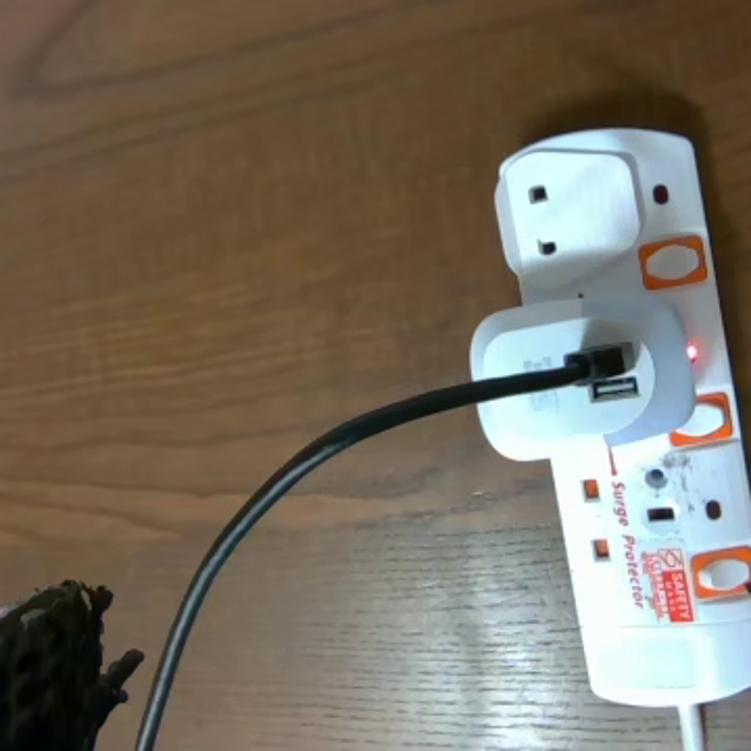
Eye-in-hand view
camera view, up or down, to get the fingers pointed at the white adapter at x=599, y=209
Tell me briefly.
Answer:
Camera frame says up.
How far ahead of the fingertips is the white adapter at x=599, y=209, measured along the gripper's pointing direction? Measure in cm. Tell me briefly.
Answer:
16.1 centimetres or so.
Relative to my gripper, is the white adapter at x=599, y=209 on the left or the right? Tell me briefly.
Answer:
The answer is right.
